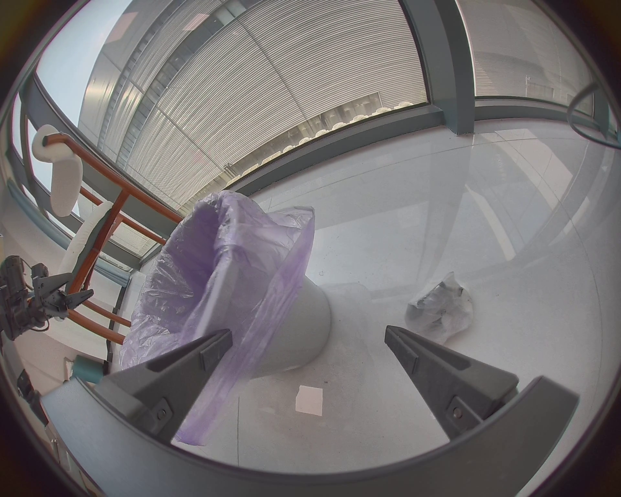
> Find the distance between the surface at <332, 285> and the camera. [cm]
Roughly 31.1cm
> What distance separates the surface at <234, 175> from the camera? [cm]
Roughly 69.4cm
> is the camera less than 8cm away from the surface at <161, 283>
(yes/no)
No
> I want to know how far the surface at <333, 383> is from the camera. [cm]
Roughly 22.5cm
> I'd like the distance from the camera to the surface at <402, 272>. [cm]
Roughly 25.8cm
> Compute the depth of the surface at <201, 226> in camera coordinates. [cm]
Roughly 19.4cm
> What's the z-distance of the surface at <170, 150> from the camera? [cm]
Roughly 54.7cm
